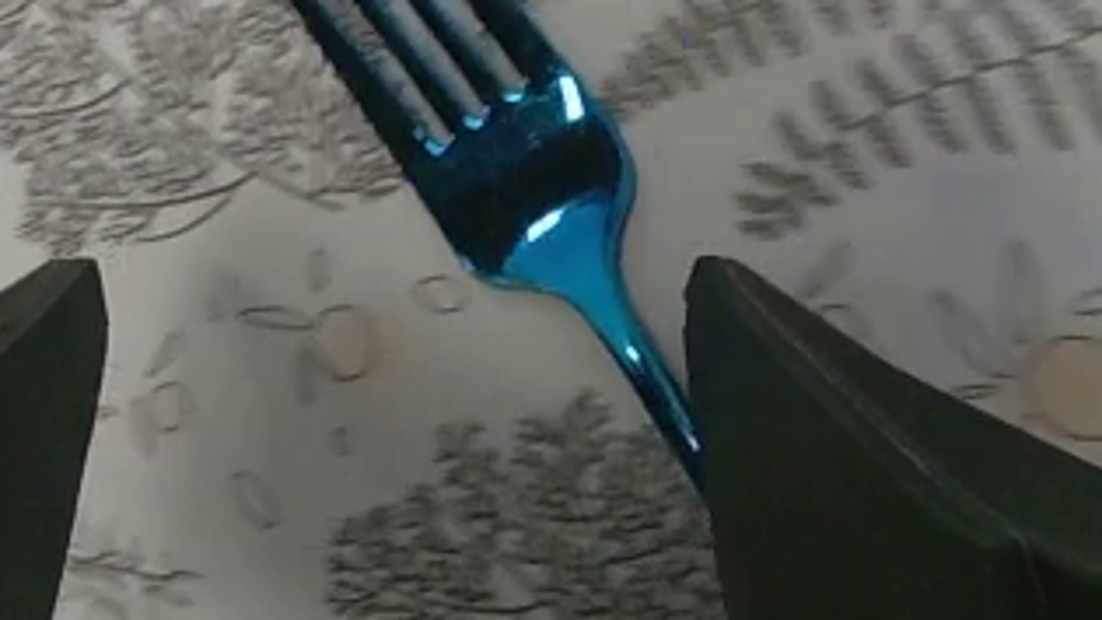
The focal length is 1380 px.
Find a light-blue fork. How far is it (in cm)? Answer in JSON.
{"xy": [523, 173], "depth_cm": 16.2}
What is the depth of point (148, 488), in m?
0.175
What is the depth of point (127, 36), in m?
0.186
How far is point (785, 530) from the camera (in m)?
0.112
